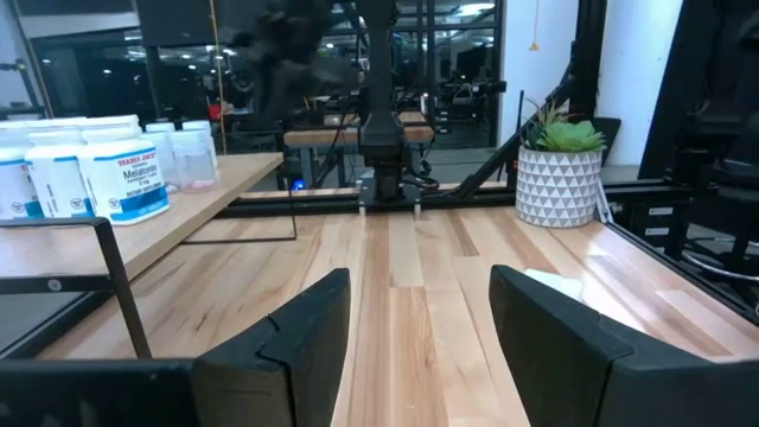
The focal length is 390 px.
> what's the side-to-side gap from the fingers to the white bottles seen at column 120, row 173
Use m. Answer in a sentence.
The left/right gap between the gripper fingers and the white bottles seen at column 120, row 173 measures 0.213 m to the left.
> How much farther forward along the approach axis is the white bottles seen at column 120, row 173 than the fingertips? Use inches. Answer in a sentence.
The white bottles seen at column 120, row 173 lies ahead of the gripper tips, along the gripper axis, by 7.4 in.
